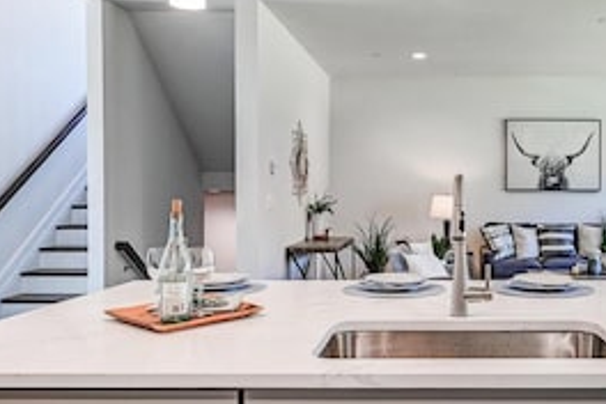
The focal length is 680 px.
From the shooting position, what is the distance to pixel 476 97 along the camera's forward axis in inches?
308

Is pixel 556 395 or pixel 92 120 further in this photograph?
pixel 92 120

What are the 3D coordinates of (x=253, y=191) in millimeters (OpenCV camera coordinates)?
(-305, -67, 4836)

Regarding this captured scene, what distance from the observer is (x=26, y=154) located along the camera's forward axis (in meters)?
5.97

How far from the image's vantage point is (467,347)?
183 cm

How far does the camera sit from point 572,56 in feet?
21.5

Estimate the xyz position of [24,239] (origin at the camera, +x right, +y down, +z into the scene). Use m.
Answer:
(-2.13, 0.31, 5.81)

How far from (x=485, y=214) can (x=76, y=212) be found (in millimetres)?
4318

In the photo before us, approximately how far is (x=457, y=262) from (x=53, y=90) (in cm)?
530

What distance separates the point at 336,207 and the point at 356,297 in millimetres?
5867

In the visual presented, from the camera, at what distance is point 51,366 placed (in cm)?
142

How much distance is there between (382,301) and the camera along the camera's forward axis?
2.09m

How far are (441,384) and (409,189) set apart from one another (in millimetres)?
6787

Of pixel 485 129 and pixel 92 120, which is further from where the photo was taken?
pixel 485 129

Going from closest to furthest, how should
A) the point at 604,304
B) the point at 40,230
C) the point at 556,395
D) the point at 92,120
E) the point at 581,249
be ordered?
1. the point at 556,395
2. the point at 604,304
3. the point at 92,120
4. the point at 40,230
5. the point at 581,249

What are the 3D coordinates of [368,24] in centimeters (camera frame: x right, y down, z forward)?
(56, -142, 551)

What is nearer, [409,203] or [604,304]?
[604,304]

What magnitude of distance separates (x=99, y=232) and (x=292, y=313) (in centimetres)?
333

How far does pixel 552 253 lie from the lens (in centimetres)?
696

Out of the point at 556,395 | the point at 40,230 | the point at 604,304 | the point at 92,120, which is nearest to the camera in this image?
the point at 556,395

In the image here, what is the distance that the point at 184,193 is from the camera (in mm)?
6982

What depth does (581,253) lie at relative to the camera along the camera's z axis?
716 centimetres

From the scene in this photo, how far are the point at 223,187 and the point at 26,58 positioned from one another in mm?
2239
